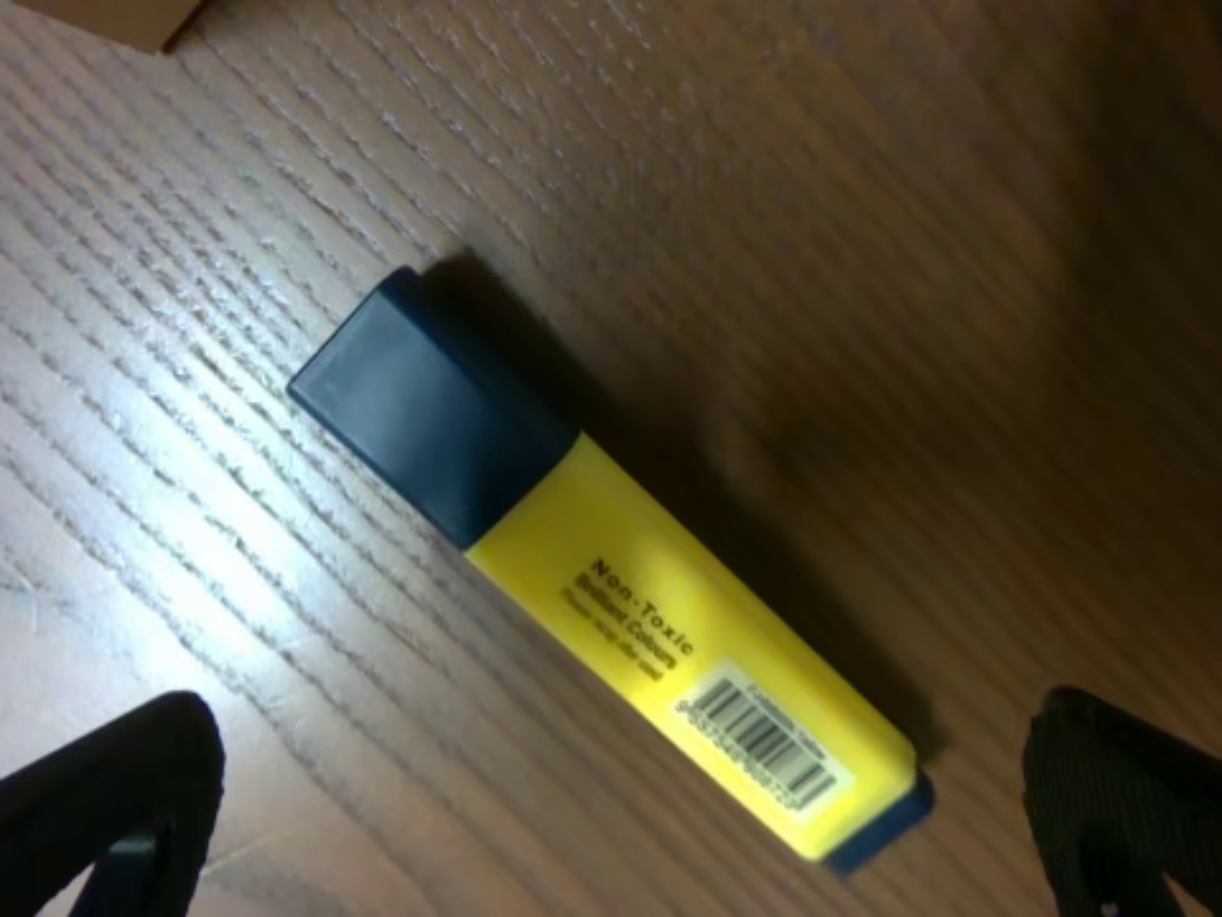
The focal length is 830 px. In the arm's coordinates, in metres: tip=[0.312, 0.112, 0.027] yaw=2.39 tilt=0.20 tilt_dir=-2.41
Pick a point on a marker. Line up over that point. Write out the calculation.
Marker: pixel (502, 472)
Spot straight below the gripper: (613, 654)
Gap right in the image: about -0.015 m
Gap up in the image: about 0.028 m
Image right, in the arm's axes = (cos(yaw), sin(yaw)) = (cos(2.39), sin(2.39)) = (-0.731, 0.683)
Image up, in the arm's axes = (-sin(yaw), cos(yaw)) = (-0.683, -0.731)
Move = gap right * image right + gap up * image up = -0.015 * (-0.731, 0.683) + 0.028 * (-0.683, -0.731) = (-0.008, -0.031) m
New position = tip + move = (0.312, 0.112) + (-0.008, -0.031) = (0.304, 0.081) m
Length of the move = sqrt((-0.008)^2 + (-0.031)^2) = 0.032 m
Already lined up (within 0.02 m)? 0.032 >= 0.02, so no
